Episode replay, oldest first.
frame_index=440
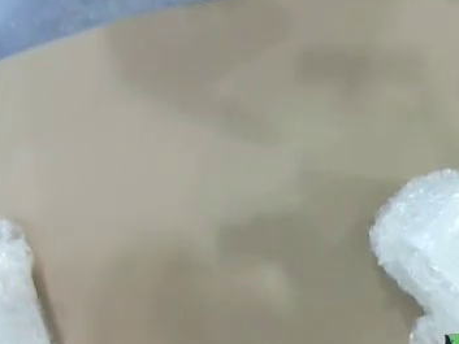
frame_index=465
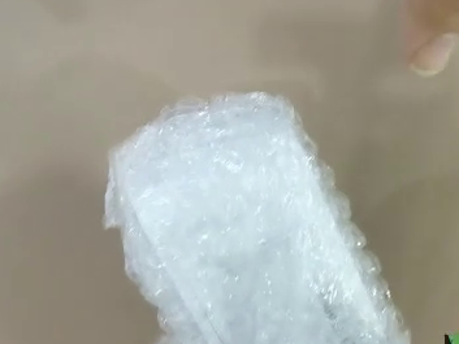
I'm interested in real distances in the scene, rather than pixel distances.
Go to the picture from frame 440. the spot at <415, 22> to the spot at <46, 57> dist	27 centimeters
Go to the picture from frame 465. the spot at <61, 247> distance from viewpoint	21 centimeters
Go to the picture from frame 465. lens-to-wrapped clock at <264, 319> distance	12 centimeters
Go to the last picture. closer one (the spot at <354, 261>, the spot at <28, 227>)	the spot at <354, 261>
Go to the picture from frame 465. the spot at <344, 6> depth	19 centimeters
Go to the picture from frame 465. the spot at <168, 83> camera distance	19 centimeters
